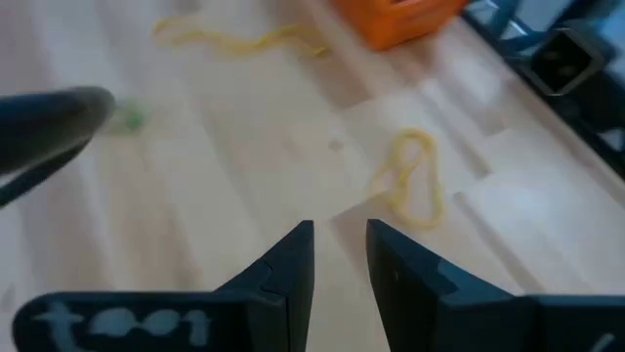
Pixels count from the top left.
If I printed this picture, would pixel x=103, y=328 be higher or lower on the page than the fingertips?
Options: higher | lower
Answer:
lower
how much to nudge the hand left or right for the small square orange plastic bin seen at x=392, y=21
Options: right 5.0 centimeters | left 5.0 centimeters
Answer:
right 5.0 centimeters
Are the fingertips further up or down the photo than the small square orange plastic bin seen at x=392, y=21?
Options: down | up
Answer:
down
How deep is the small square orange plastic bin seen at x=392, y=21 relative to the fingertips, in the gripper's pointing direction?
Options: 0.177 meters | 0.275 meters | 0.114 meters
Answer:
0.177 meters
